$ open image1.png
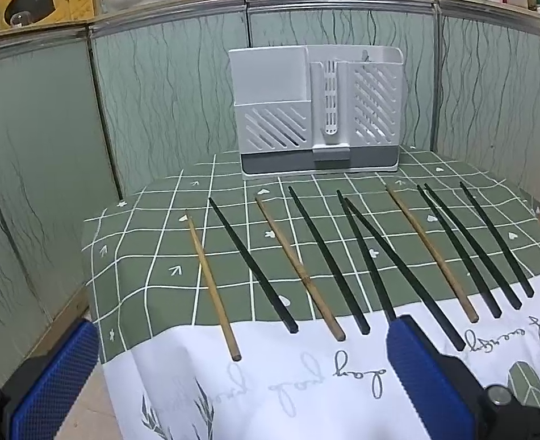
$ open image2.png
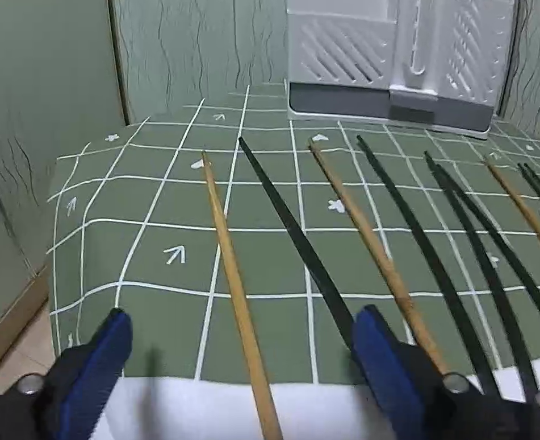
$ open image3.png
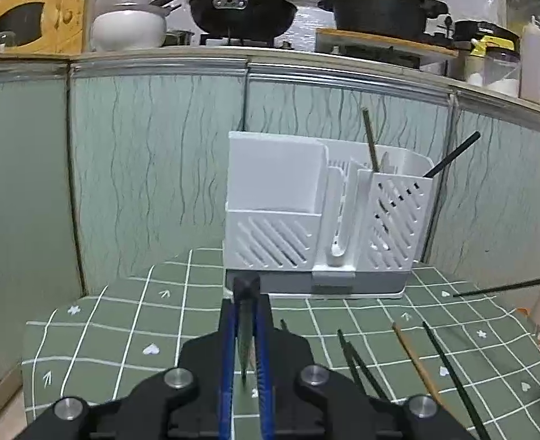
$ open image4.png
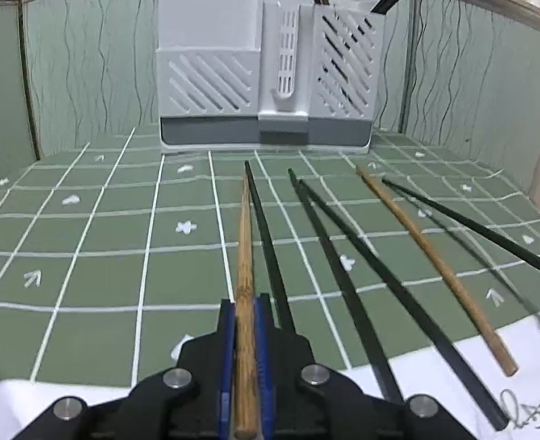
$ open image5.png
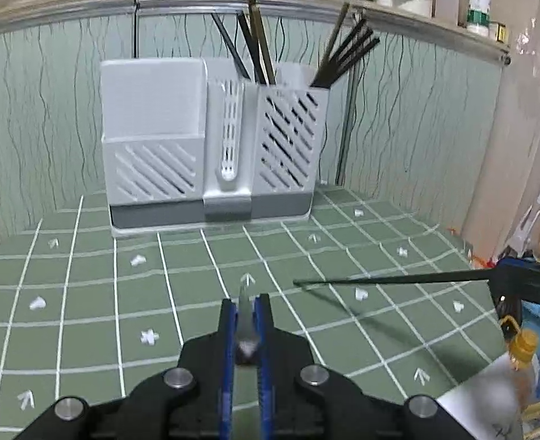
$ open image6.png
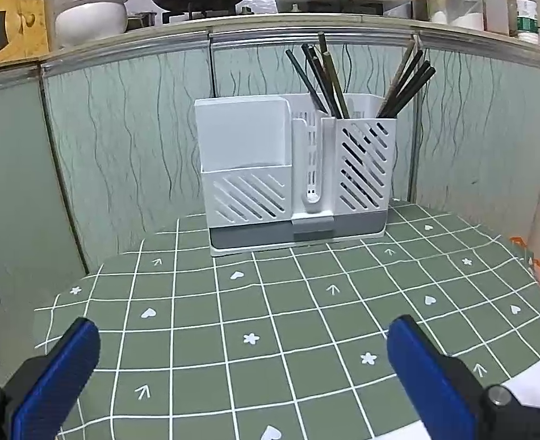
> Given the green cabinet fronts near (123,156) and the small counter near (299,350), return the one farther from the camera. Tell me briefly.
My answer is the green cabinet fronts.
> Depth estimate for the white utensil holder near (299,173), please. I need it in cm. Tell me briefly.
41.4 centimeters, roughly.
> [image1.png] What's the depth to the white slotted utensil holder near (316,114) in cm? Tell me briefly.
About 46.8 centimeters from the camera.
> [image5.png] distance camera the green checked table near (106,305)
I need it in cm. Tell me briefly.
Around 27.0 centimeters.
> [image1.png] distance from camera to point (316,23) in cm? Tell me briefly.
Its depth is about 71.6 centimeters.
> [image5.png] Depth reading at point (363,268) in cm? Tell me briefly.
Point (363,268) sits about 36.1 centimeters away.
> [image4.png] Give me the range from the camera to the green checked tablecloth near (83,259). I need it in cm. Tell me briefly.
19.7 centimeters.
